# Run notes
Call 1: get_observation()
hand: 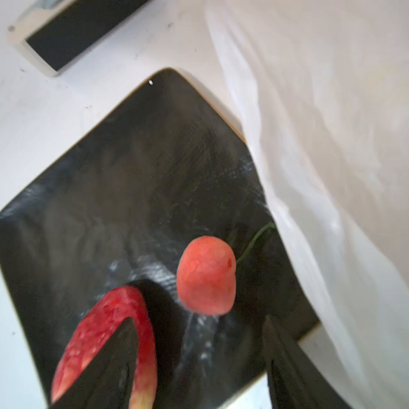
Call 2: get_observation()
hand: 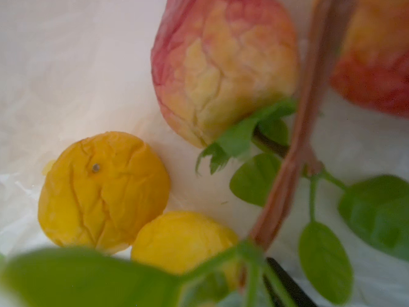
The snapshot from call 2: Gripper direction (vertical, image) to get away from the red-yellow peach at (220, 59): down.
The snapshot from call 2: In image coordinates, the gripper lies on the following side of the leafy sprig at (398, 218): left.
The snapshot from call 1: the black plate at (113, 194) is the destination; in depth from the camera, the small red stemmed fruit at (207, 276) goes farther
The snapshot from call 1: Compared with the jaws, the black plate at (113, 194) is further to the left in the image.
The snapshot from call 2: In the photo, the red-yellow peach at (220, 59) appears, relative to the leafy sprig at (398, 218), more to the left.
